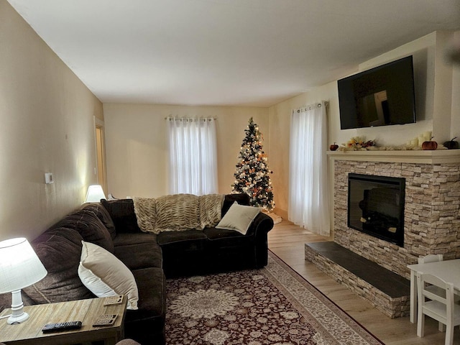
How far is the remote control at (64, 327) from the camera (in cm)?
154.0
